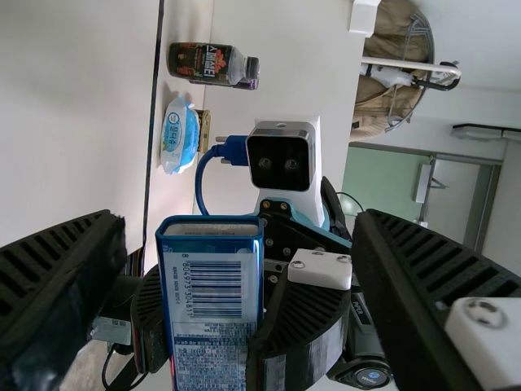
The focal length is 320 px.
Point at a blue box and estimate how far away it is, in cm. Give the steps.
Location: (212, 302)
Opposite edges: (164, 303), (261, 303)
Size in pixels = 261 − 164 = 97 px
Real size ≈ 3.7 cm
Distance from the camera = focal length × real size / size in pixels = 320 × 3.7 / 97 = 12.2 cm
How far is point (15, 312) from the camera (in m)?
0.07
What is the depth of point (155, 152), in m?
0.59
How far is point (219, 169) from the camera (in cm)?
86.0
